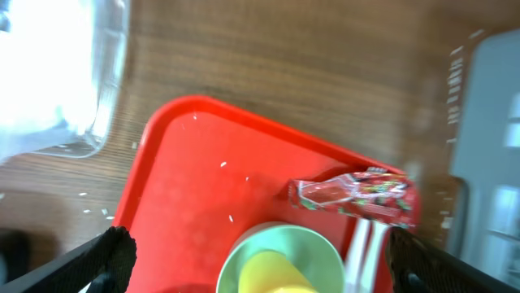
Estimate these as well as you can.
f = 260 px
If the yellow cup and the red wrapper were packed into a tray keeping their left-to-right order from the photo, which end would the yellow cup go in, right or left? Format: JSON Answer: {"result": "left"}
For an observer opposite the camera and looking at it, does the yellow cup appear to the right of the red wrapper? Format: JSON Answer: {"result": "yes"}
With scissors working up from the picture's bottom, which of the red wrapper or the yellow cup do they reach first? Format: JSON Answer: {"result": "the yellow cup"}
After applying np.flipud to the image, which would appear lower, the yellow cup or the red wrapper? Format: JSON Answer: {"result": "the red wrapper"}
